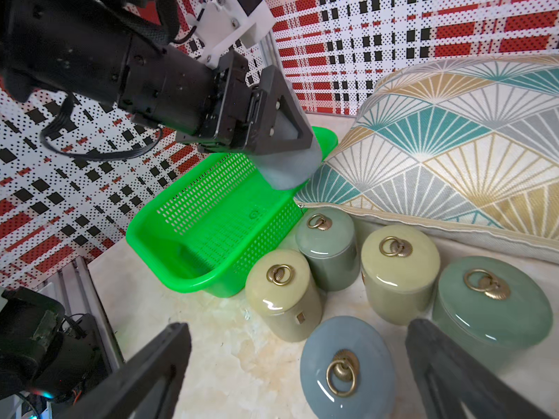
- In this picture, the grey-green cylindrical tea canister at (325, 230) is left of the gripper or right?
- The answer is right.
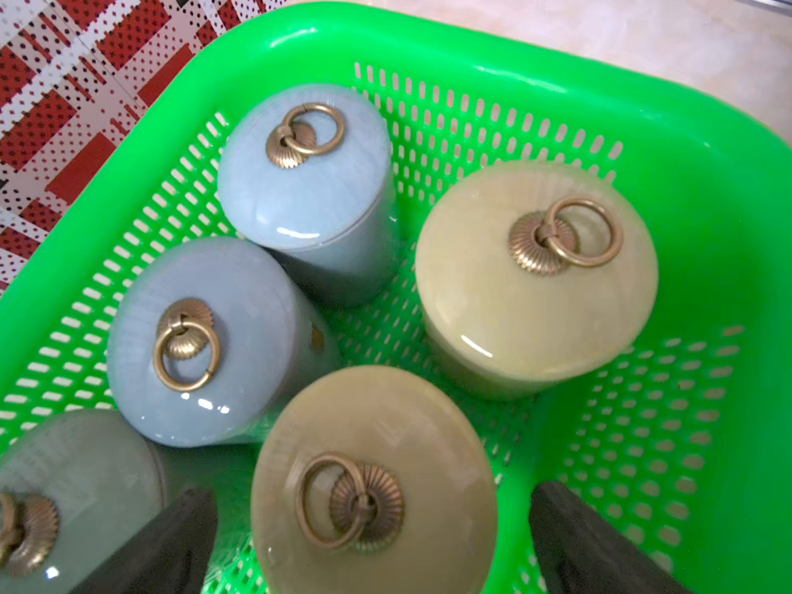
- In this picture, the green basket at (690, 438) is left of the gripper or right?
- The answer is right.
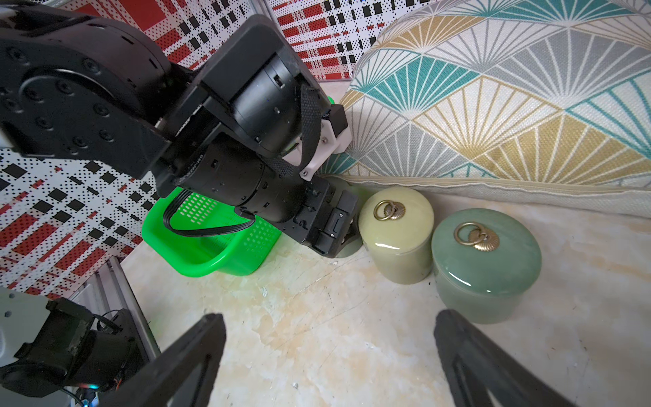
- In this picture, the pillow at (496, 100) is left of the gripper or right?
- The answer is right.
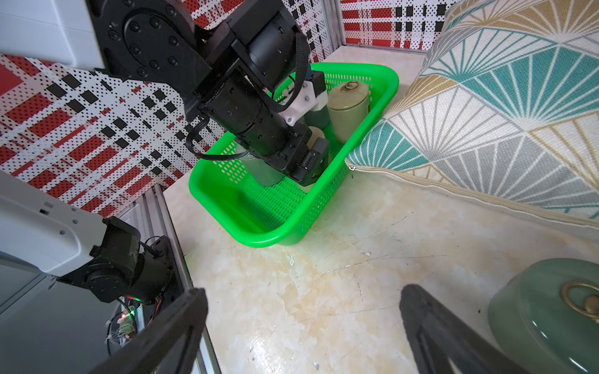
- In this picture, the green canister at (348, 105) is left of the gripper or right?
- The answer is right.
